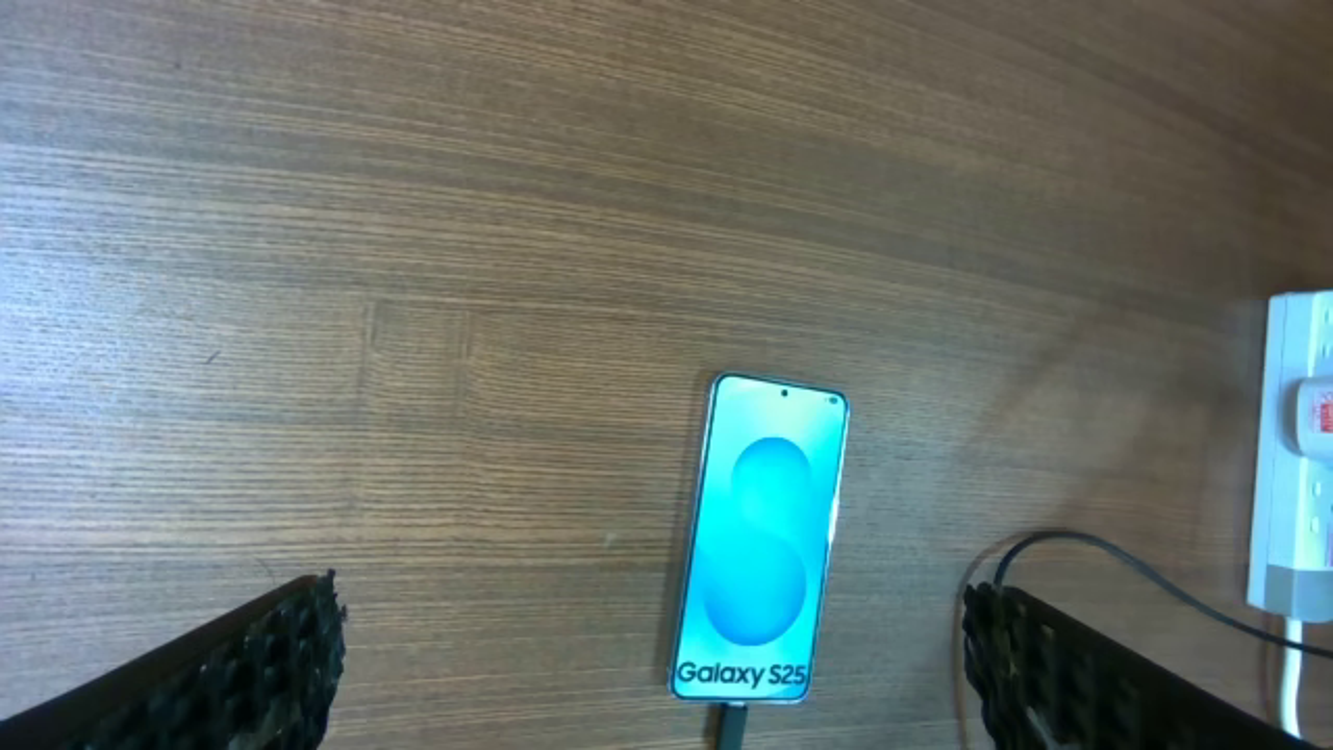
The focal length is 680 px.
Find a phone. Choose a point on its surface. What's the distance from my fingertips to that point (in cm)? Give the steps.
Where the fingertips would meet: pixel (661, 616), depth ~ 9.5 cm
Phone: pixel (775, 434), depth ~ 30.9 cm
Ahead = object depth - fingertip depth = 30.9 - 9.5 = 21.4 cm
Right of the fingertips ~ 5.0 cm
Down from the fingertips ~ -0.8 cm
Distance = sqrt(ahead**2 + right**2 + down**2) = sqrt(21.4**2 + 5.0**2 + (-0.8)**2) = 22.0 cm
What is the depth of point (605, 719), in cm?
29.0
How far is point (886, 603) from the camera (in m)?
0.337
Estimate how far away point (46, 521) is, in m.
0.228
